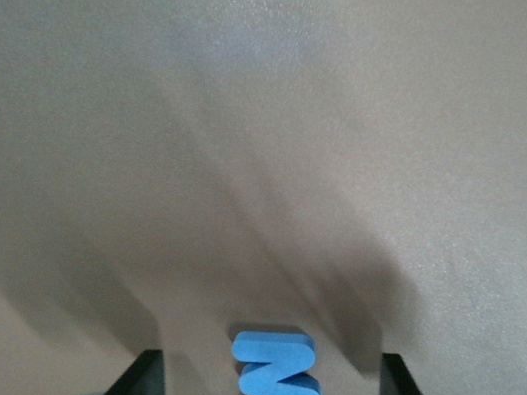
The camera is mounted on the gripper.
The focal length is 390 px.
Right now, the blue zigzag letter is 0.6 in from the gripper tips.
